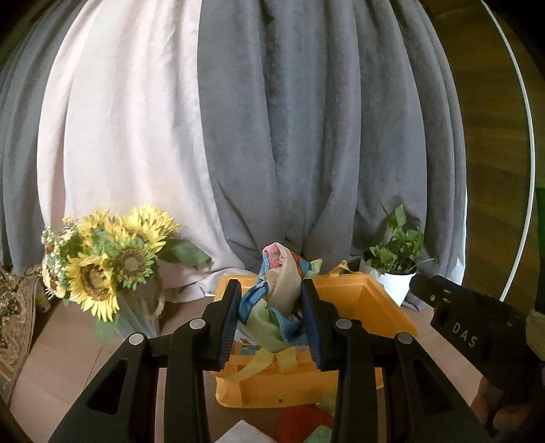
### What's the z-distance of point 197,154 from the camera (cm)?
43.0 centimeters

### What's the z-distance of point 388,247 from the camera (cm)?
39.7 centimeters

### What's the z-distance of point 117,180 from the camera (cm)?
34.2 centimeters

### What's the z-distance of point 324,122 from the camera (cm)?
42.2 centimeters

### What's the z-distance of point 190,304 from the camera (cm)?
48.0 centimeters

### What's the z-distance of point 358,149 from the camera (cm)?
38.5 centimeters

